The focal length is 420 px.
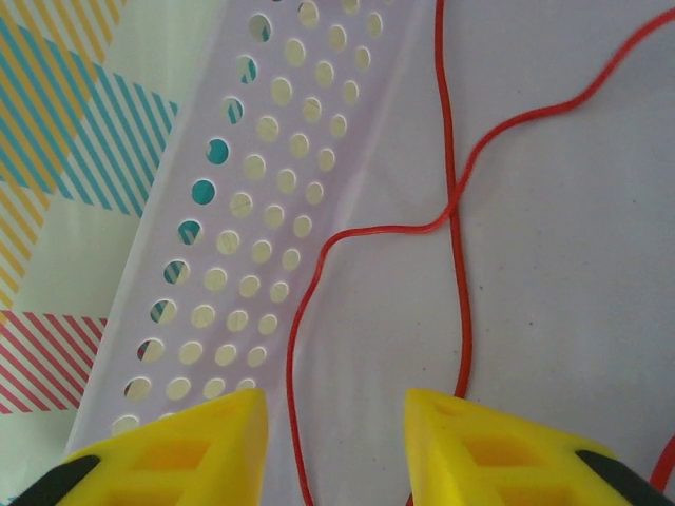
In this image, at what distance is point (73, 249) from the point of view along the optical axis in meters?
0.287

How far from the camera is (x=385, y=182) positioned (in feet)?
0.564

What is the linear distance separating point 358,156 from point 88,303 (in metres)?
0.248

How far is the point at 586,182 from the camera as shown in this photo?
0.122 metres

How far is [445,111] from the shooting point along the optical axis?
0.524 feet

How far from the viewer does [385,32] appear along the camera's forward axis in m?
0.171

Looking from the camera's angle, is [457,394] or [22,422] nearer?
[457,394]

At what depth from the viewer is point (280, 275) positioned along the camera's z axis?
172mm

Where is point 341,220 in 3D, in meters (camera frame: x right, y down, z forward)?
(0.004, -0.015, 0.181)

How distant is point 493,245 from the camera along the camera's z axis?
13.7 cm

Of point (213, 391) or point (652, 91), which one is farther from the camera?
point (213, 391)

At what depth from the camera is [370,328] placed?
6.41 inches

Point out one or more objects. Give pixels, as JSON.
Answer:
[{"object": "red cable", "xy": [451, 209]}]

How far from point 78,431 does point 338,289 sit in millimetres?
106

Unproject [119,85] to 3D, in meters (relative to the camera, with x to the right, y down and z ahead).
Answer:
(-0.136, -0.108, 0.263)

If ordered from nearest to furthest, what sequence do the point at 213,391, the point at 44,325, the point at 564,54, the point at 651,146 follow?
the point at 651,146
the point at 564,54
the point at 213,391
the point at 44,325

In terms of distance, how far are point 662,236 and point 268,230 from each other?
125 millimetres

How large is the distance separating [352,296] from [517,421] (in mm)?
102
